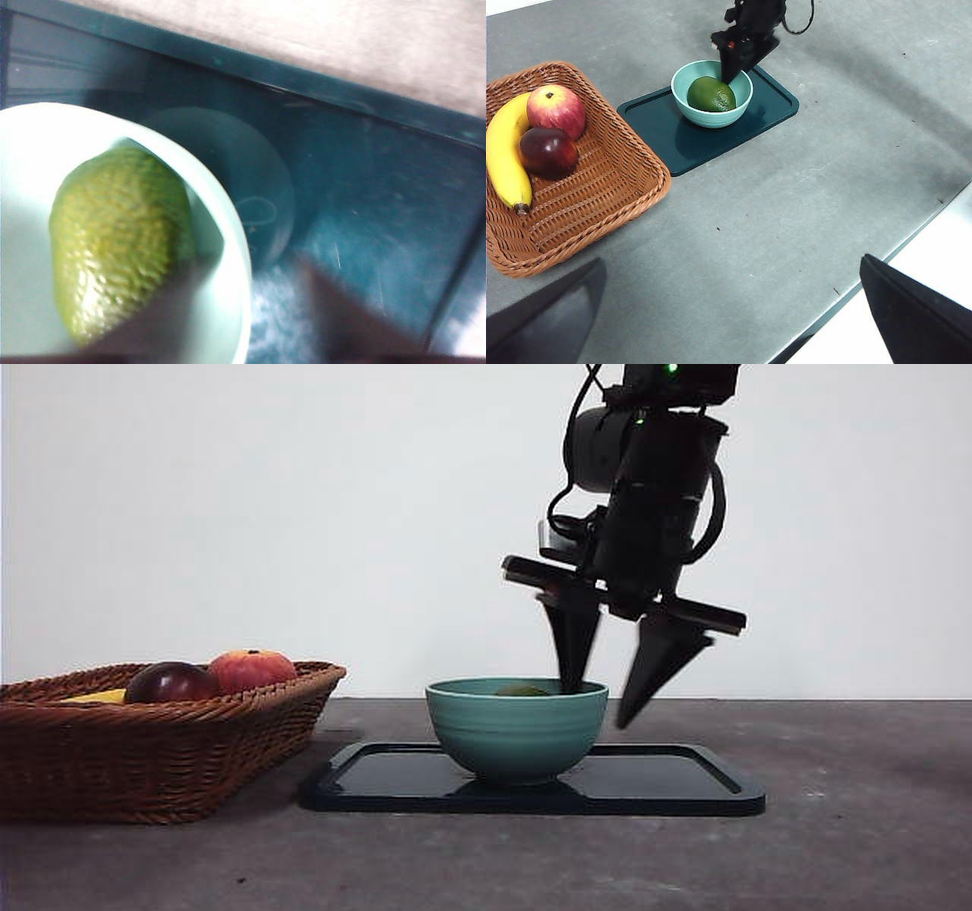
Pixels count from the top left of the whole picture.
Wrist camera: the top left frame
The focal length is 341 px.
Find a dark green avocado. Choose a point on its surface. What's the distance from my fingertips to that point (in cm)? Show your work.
Where the fingertips would meet: pixel (252, 263), depth ≈ 12.3 cm
Dark green avocado: pixel (118, 239), depth ≈ 11.0 cm
Ahead = object depth − fingertip depth = 11.0 − 12.3 = -1.3 cm
Right of the fingertips ≈ -4.3 cm
Down from the fingertips ≈ -1.1 cm
Straight-line distance = √(ahead² + right² + down²) = √((-1.3)² + (-4.3)² + (-1.1)²) = 4.6 cm
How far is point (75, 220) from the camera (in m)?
0.111
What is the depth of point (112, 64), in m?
0.149
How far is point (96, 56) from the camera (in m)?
0.150
